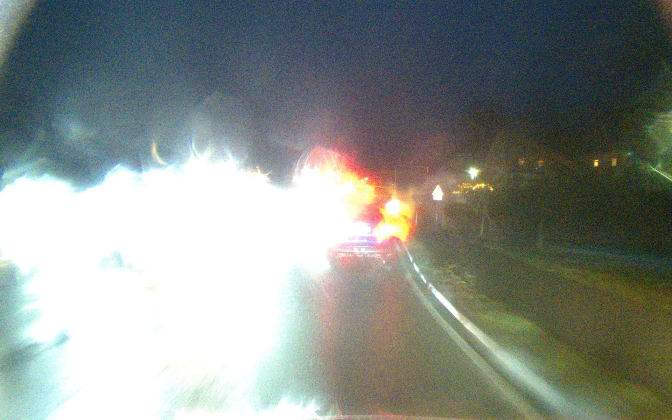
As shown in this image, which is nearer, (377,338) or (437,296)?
(377,338)

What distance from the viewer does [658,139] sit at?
12518 mm

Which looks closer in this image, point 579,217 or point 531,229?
point 579,217

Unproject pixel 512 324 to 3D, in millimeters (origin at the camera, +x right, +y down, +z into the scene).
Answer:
(2057, 1354, 6795)

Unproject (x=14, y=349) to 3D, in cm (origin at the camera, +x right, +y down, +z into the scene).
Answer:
(-333, 139, 575)

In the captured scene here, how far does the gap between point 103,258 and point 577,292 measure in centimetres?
1076

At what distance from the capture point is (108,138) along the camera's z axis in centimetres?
2238

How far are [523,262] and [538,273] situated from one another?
2245 millimetres

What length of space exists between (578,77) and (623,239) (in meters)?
27.5

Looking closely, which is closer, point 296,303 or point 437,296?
point 296,303

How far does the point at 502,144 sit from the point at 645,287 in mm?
13782

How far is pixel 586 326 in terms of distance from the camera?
6969 mm

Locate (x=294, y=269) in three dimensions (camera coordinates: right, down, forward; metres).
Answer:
(-1.17, 1.48, 14.02)

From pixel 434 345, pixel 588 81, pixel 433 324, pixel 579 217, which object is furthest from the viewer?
pixel 579 217

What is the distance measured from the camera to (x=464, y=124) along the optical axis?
4165 centimetres

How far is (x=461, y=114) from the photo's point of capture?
4175 centimetres

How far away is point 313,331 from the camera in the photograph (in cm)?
704

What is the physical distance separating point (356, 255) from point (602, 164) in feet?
42.1

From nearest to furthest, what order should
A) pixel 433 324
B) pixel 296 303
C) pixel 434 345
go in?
1. pixel 434 345
2. pixel 433 324
3. pixel 296 303

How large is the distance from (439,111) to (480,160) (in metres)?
4.59

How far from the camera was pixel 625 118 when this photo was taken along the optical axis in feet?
45.3

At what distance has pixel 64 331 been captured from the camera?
6.82m

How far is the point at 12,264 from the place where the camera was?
44.3 ft
